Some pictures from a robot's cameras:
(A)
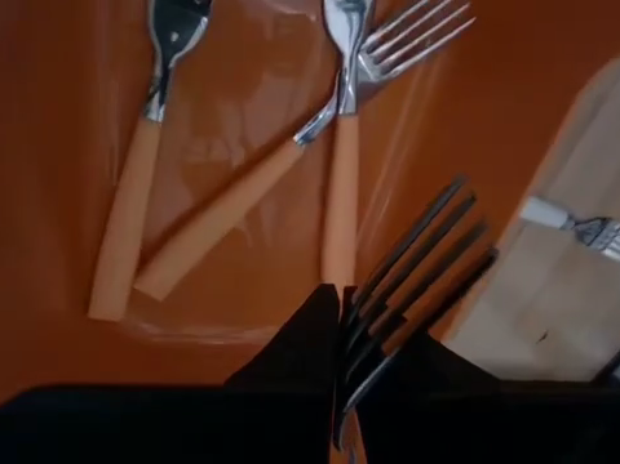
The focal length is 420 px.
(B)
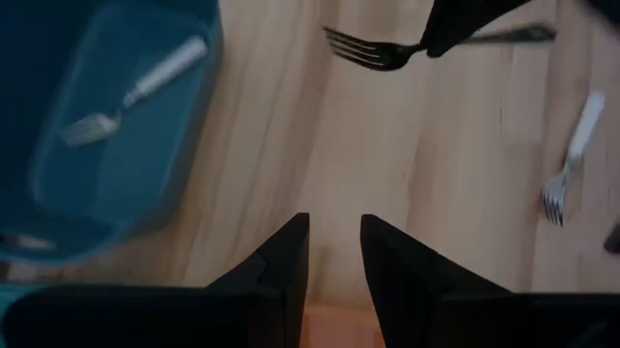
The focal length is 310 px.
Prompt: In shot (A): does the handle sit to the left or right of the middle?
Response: left

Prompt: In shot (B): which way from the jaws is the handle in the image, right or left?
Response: right

